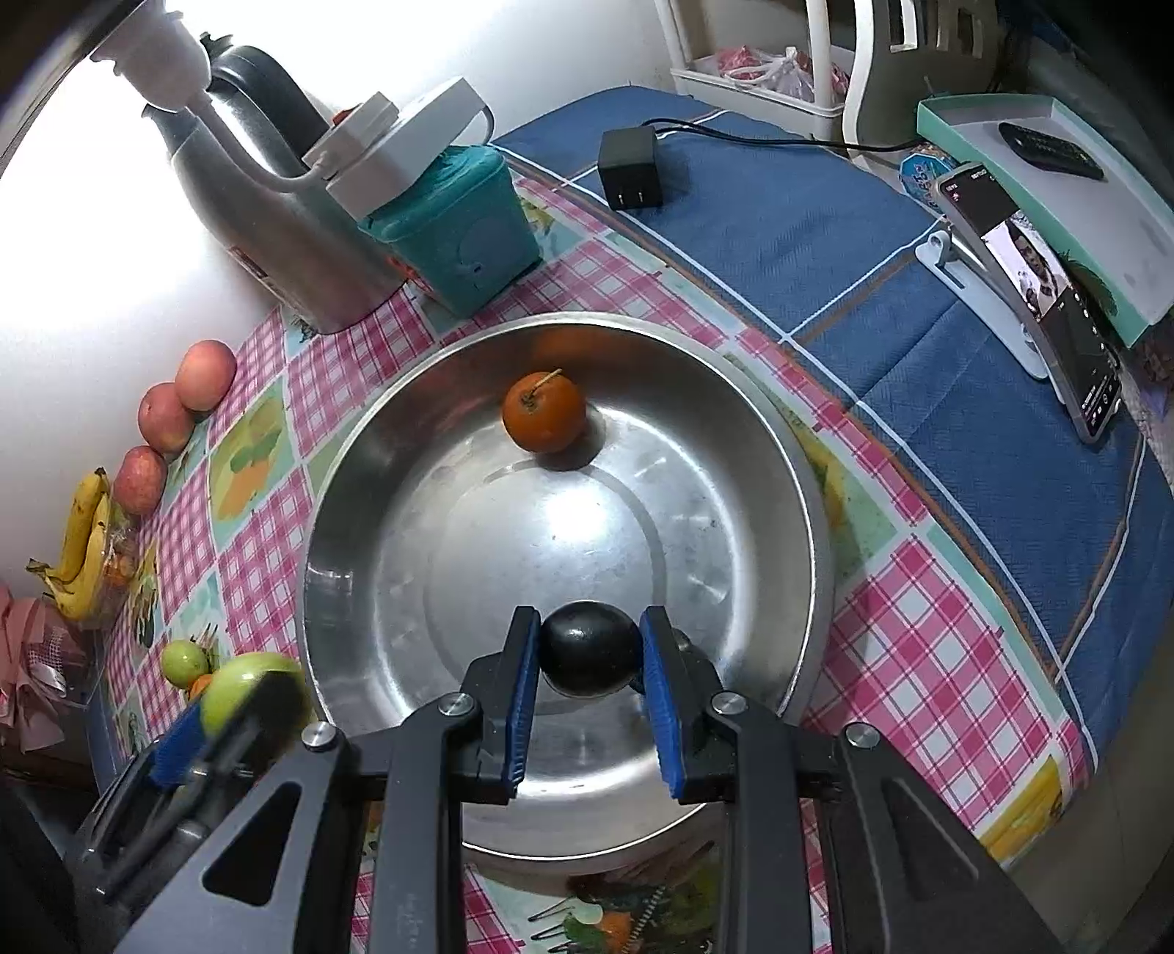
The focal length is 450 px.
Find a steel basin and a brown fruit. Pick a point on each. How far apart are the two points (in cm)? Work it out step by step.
Steel basin: pixel (687, 501), depth ≈ 18.4 cm
Brown fruit: pixel (544, 409), depth ≈ 18.6 cm
Gap across the image ≈ 7.1 cm
Depth gap = 18.6 - 18.4 = 0.2 cm
Distance = √(gap across the image² + depth gap²) = √(7.1² + 0.2²) = 7.1 cm
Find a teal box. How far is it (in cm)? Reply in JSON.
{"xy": [458, 227], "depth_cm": 20.1}
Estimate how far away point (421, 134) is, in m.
0.16
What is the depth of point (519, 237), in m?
0.23
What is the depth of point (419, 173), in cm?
17.1
